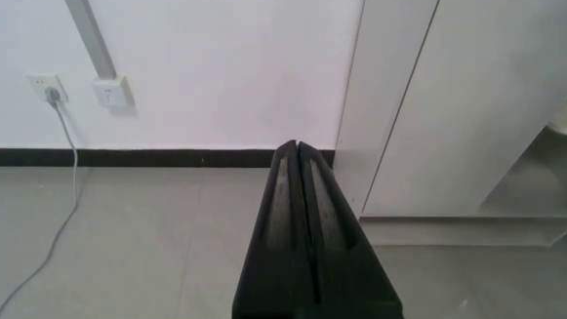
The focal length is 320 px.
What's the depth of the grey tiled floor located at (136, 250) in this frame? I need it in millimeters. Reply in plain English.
The depth of the grey tiled floor located at (136, 250) is 697 mm.
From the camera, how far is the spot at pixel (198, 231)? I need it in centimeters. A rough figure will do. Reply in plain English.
The distance from the camera to the spot at pixel (198, 231) is 74 cm.
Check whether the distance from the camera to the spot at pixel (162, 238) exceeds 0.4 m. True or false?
true
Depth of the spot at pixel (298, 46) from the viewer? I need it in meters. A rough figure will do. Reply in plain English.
The distance from the camera to the spot at pixel (298, 46) is 0.65 m.
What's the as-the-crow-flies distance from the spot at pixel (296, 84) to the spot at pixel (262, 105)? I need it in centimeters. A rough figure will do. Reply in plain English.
Taking depth into account, the spot at pixel (296, 84) and the spot at pixel (262, 105) are 10 cm apart.
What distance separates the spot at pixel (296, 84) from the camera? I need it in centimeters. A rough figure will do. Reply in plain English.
Looking through the camera, the spot at pixel (296, 84) is about 71 cm away.
